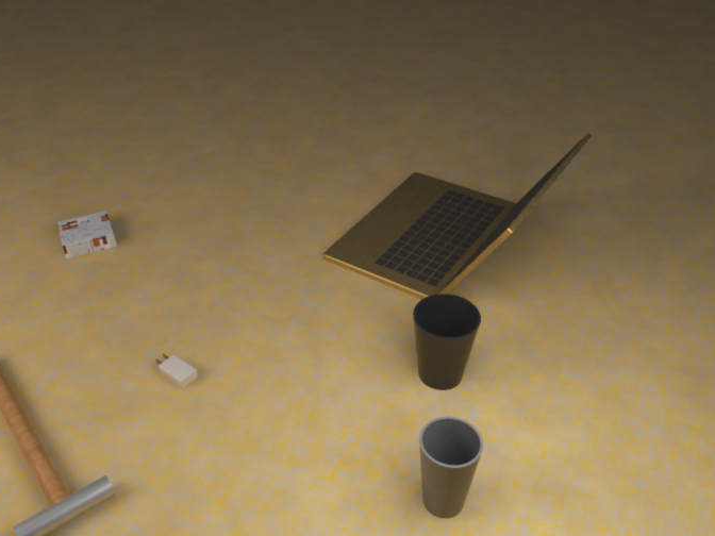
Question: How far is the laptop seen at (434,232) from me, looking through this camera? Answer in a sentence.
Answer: The distance from the camera to the laptop seen at (434,232) is 124.3 centimetres.

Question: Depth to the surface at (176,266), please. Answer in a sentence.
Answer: From the look of it, the surface at (176,266) is 118.7 centimetres from the camera.

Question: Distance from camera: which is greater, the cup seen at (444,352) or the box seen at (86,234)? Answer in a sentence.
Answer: Of the cup seen at (444,352) and the box seen at (86,234), the one sitting further away is the box.

